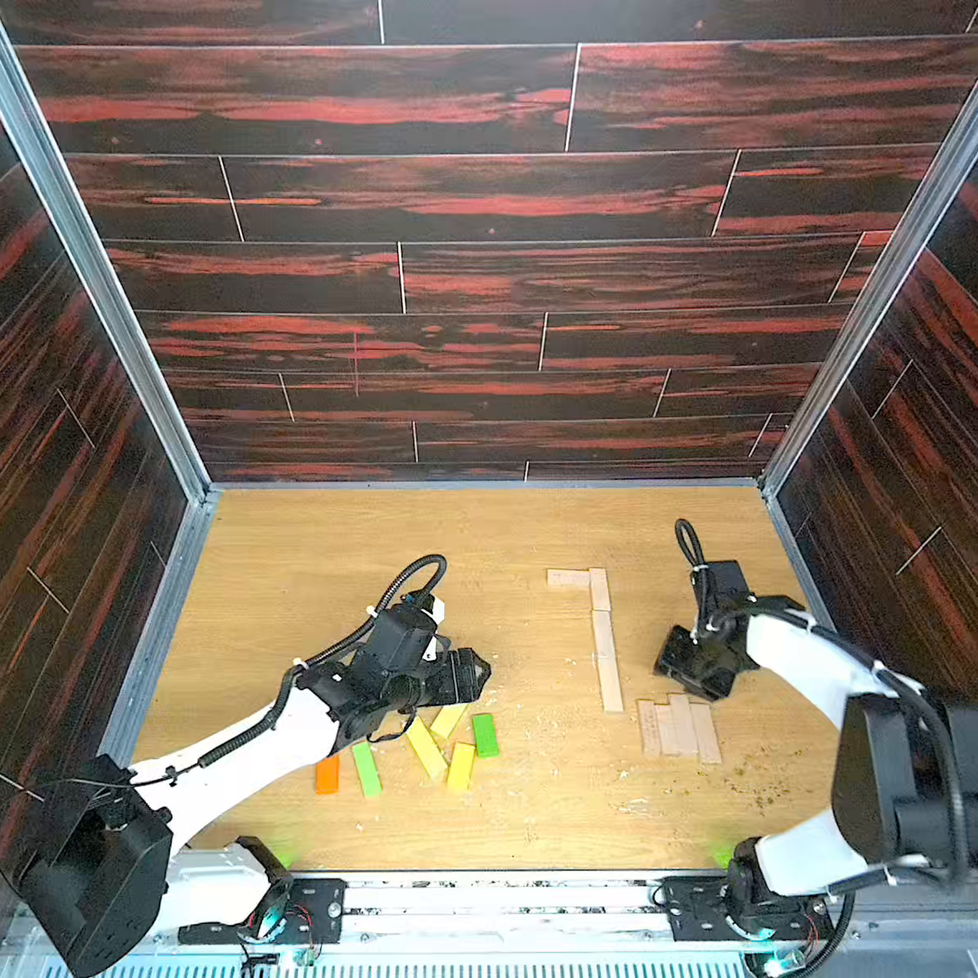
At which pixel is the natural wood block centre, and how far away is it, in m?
(606, 648), 0.981 m
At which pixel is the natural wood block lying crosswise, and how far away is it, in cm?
(570, 578), 106.7 cm
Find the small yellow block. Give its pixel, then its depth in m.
(460, 772), 0.851 m
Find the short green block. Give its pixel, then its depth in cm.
(485, 724), 90.0 cm
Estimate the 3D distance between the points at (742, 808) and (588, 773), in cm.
21.3
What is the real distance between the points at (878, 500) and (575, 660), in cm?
53.4
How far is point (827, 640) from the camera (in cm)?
58.0
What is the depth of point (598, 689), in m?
0.935
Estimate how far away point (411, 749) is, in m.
0.876
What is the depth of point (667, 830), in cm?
81.7
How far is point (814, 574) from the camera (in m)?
1.122
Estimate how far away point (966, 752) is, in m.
0.452
